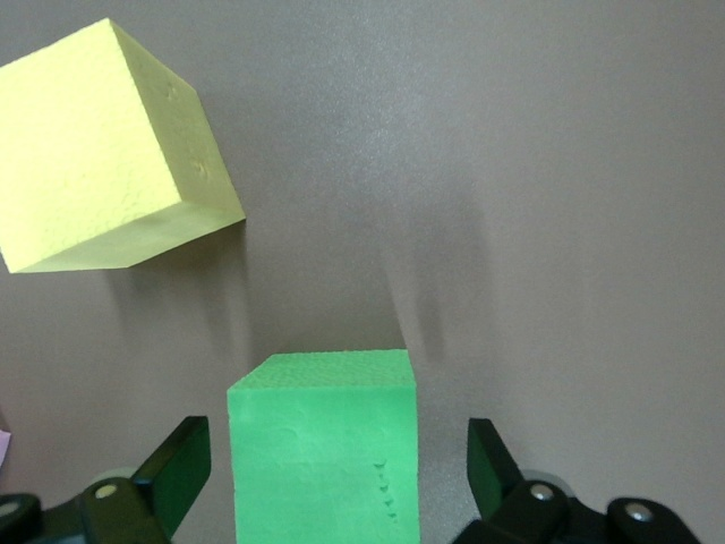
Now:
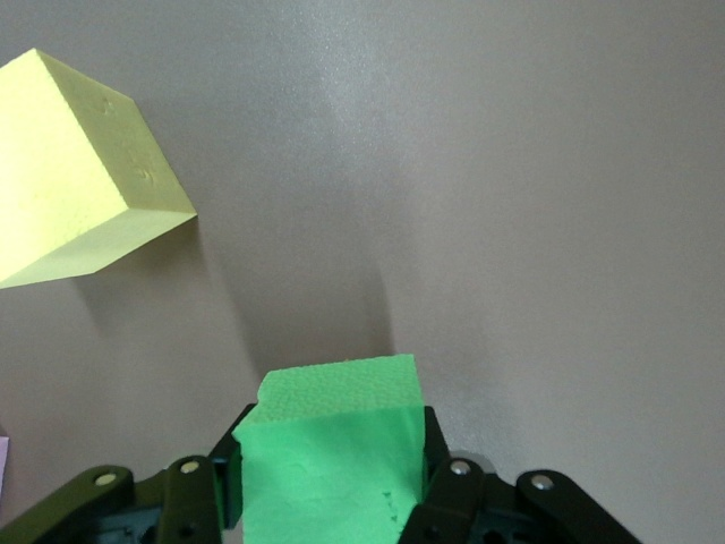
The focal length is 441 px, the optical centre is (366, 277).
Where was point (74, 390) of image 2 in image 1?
[87, 391]
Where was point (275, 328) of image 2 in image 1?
[313, 351]
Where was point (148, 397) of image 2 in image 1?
[165, 409]
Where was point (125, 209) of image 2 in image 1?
[177, 200]
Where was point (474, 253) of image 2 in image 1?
[542, 295]
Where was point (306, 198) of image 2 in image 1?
[365, 214]
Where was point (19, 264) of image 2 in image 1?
[54, 248]
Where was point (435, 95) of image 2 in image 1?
[519, 120]
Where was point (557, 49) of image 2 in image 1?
[659, 83]
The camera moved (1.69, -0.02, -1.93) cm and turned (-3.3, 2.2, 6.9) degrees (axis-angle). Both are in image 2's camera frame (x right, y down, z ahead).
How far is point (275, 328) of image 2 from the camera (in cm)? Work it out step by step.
In image 1: (313, 351)
Lens distortion: small
Corrected for the turn = (313, 351) rotated by (3.3, -2.2, -6.9) degrees = (304, 332)
Disparity in x = 304 - 275 = 29 px
Pixels from centre = 304 - 366 = -62 px
Depth = (focal length * move right - pixels from centre * move ahead) / disparity = (441 * 1.69 - (-62) * (-1.93)) / 29 = (745.29 - 119.66) / 29 = 625.63 / 29 = 21.6 cm
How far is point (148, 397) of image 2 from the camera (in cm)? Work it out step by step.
In image 1: (165, 409)
Lens distortion: small
Corrected for the turn = (165, 409) rotated by (3.3, -2.2, -6.9) degrees = (164, 408)
Disparity in x = 164 - 148 = 16 px
Pixels from centre = 164 - 366 = -202 px
Depth = (focal length * move right - pixels from centre * move ahead) / disparity = (441 * 1.69 - (-202) * (-1.93)) / 16 = (745.29 - 389.86) / 16 = 355.43 / 16 = 22.2 cm
